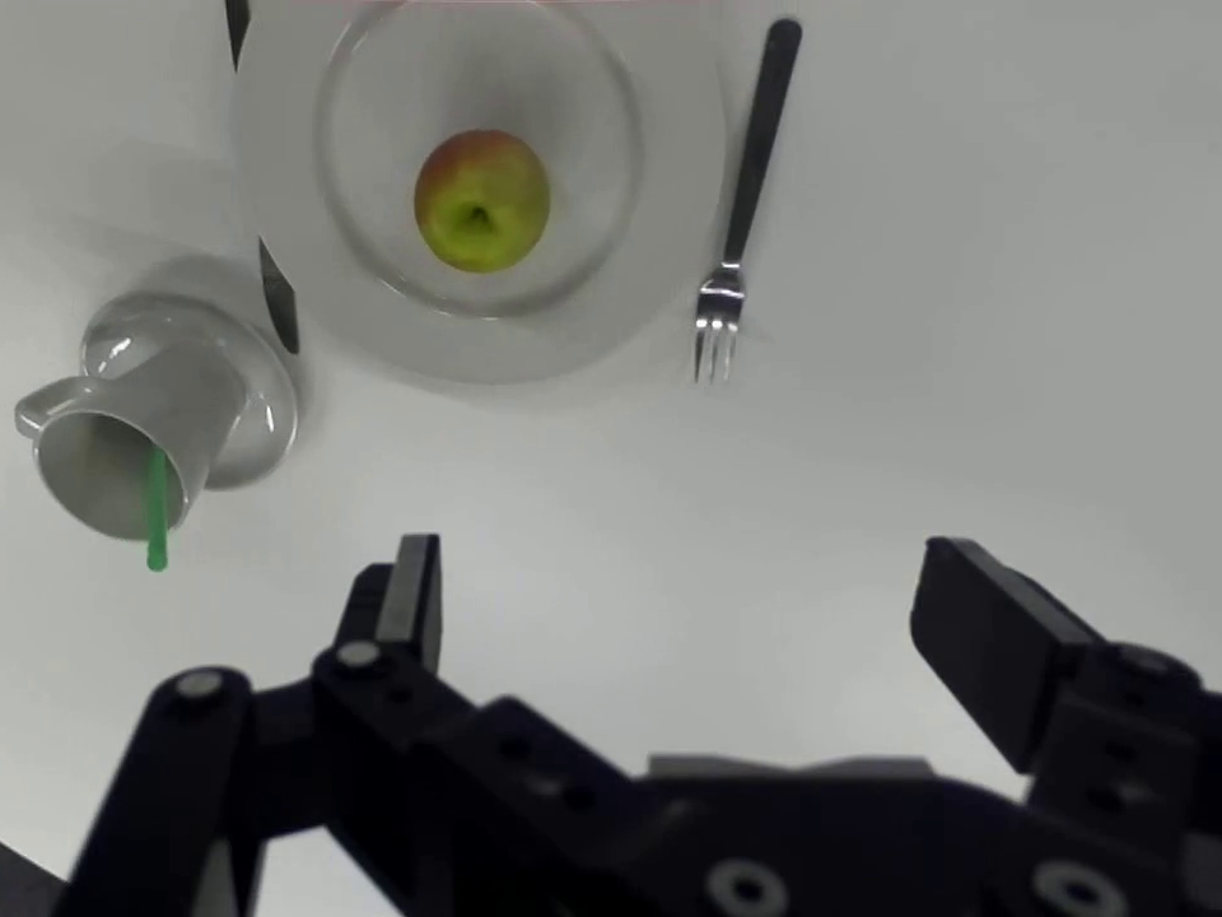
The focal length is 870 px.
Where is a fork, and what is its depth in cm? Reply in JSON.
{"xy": [722, 294], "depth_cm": 49.1}
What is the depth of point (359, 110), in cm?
46.8
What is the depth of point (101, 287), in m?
0.55
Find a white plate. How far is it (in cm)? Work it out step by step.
Location: (371, 78)
Opposite edges: (247, 191), (719, 191)
Apparent size = 719 - 247 = 472 px
Real size ~ 25.7 cm
Depth = focal length * real size / apparent size = 870 * 25.7 / 472 = 47.4 cm
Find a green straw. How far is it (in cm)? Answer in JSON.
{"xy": [155, 462], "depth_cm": 45.7}
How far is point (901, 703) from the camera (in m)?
0.63
